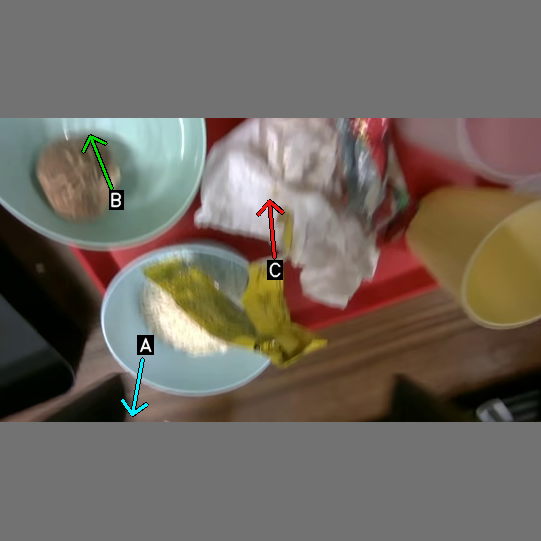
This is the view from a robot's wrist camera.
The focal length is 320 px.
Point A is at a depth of 0.308m.
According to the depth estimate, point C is 0.188m from the camera.
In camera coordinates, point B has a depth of 0.194m.
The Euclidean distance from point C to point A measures 0.258m.
